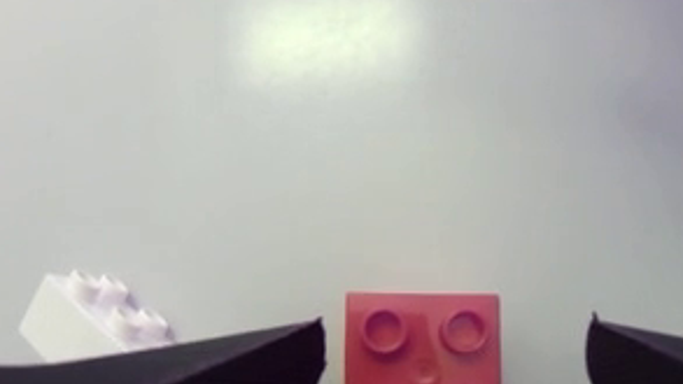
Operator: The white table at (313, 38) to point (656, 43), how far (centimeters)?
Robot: 11.5 cm
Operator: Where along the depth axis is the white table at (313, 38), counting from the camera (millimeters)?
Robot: 161 mm
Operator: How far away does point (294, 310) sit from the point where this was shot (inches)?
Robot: 5.7 in
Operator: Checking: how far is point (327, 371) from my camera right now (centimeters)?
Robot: 14.0 cm
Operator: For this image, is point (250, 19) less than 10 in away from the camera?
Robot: Yes
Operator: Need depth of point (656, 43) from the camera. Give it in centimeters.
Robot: 15.2 cm
